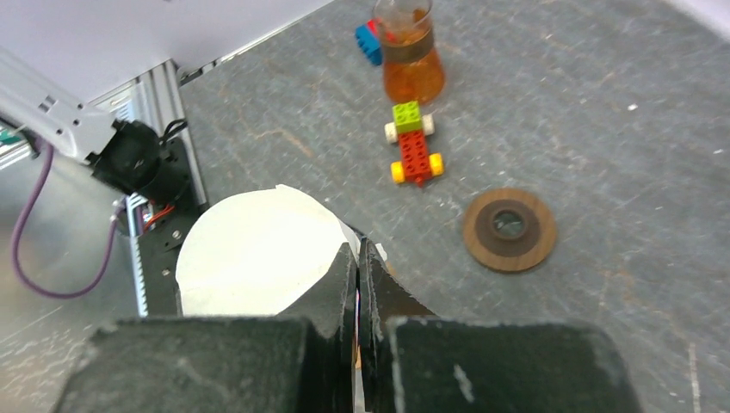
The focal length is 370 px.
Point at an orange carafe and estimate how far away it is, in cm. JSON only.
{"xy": [414, 79], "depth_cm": 50.4}
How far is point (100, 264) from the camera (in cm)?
55.0
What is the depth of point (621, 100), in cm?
46.2
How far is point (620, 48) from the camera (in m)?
0.493
